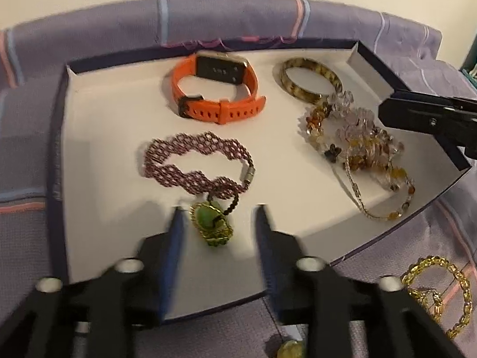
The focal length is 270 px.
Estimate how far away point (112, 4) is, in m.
0.23
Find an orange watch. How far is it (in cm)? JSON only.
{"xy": [225, 67], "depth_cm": 21.4}
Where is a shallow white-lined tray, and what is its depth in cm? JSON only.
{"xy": [117, 109], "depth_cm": 19.2}
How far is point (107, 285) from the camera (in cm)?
6.6
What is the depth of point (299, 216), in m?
0.15
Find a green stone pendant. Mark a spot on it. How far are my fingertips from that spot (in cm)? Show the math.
Where the fingertips would meet: pixel (217, 216), depth ≈ 13.1 cm
Green stone pendant: pixel (217, 231), depth ≈ 13.6 cm
Ahead = object depth − fingertip depth = 13.6 − 13.1 = 0.5 cm
Right of the fingertips ≈ 0.0 cm
Down from the fingertips ≈ 1.0 cm
Distance = √(ahead² + right² + down²) = √(0.5² + 0.0² + 1.0²) = 1.1 cm
